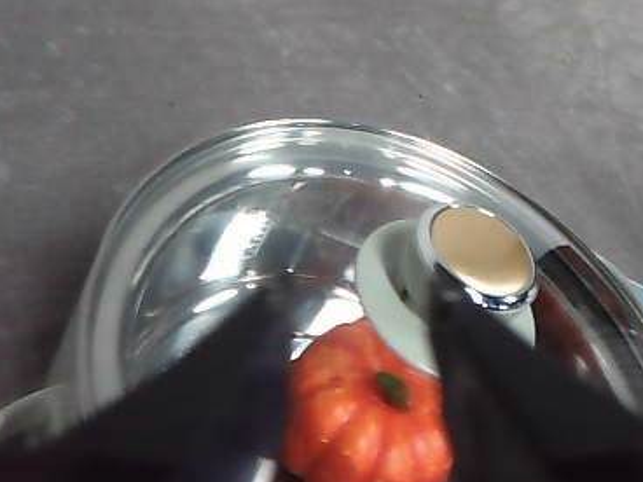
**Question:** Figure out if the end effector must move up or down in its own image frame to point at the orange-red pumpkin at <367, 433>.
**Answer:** Down.

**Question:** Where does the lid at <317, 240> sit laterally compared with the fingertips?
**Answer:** Left 2.2 cm.

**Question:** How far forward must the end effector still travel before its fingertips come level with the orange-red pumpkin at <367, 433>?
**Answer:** 13.0 cm.

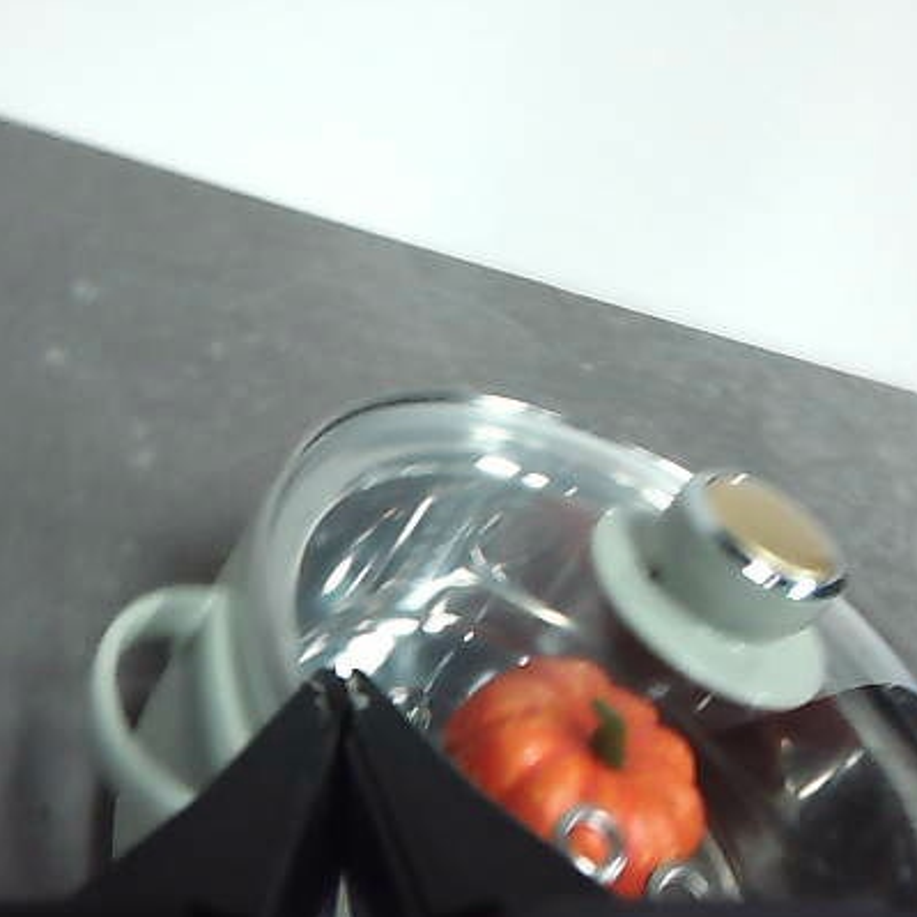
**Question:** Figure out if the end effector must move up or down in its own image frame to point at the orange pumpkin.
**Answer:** Down.

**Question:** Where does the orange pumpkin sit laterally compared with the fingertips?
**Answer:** Right 7.2 cm.

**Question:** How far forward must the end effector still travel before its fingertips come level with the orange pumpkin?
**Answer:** 14.8 cm.

